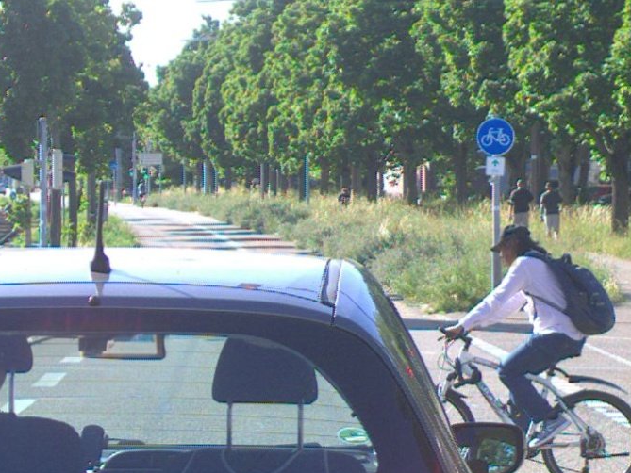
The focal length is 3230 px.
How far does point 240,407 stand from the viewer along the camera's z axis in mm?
6926

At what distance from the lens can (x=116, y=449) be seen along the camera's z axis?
8240 mm

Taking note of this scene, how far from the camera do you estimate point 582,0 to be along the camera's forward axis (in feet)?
254

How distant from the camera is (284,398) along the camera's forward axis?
23.8 ft

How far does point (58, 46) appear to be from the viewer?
56.4 m

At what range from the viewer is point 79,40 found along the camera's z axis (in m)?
56.4

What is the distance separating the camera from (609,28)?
76.7m
